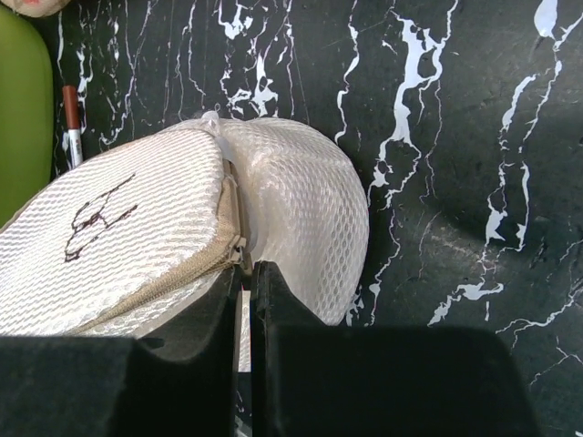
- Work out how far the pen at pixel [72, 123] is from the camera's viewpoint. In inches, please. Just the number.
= 15.0
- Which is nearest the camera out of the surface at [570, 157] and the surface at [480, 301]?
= surface at [570, 157]
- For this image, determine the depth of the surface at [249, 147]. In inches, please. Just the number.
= 6.9
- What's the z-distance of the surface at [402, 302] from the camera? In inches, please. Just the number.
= 9.6
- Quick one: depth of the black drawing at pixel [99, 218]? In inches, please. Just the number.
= 6.5
